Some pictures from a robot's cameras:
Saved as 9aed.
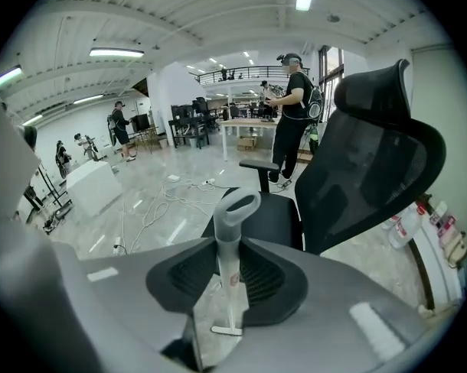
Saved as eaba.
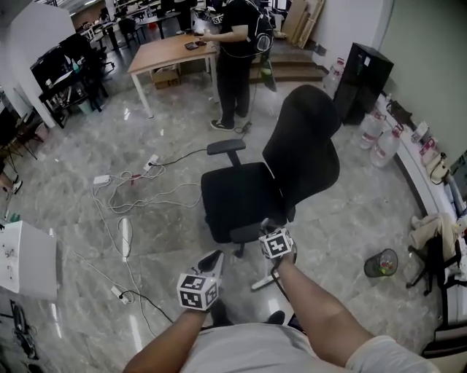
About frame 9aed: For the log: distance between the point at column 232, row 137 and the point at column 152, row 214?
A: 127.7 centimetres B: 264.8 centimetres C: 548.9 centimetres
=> B
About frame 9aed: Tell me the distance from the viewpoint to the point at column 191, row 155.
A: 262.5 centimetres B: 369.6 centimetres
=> A
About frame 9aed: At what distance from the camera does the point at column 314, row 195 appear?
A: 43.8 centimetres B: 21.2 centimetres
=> A
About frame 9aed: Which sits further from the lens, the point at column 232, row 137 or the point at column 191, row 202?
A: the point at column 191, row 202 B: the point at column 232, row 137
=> B
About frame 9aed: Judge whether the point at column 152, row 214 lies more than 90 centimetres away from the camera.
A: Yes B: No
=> A
